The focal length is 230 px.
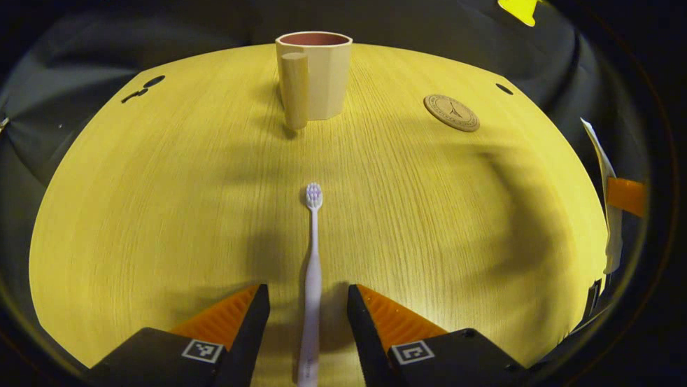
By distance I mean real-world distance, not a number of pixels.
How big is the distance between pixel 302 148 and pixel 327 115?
2.31 inches

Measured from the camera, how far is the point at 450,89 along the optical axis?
343 millimetres

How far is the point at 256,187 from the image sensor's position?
181 millimetres

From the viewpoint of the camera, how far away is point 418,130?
0.826 feet

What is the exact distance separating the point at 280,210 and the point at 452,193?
16.3cm

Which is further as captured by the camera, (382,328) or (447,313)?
(447,313)

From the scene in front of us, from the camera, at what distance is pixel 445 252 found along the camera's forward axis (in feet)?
0.56

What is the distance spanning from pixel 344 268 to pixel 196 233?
12.0 cm

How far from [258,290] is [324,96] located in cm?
20.6

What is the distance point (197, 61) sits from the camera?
0.33 metres

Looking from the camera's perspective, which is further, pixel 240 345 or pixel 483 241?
pixel 483 241

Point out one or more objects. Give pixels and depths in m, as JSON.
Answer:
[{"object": "beige cup", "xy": [315, 75], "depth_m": 0.183}, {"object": "white toothbrush", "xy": [310, 289], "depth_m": 0.137}, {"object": "yellow wooden desktop", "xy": [164, 206], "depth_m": 0.156}, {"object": "round brown coaster", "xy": [451, 112], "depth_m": 0.289}]

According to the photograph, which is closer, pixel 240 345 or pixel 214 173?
pixel 240 345

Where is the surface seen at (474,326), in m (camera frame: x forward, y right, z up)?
(0.134, 0.118, -0.124)

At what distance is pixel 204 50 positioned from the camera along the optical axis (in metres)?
0.35

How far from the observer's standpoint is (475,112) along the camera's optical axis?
0.31m

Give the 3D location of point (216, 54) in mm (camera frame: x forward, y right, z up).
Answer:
(351, -267, 360)

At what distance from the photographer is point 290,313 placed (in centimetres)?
12.9
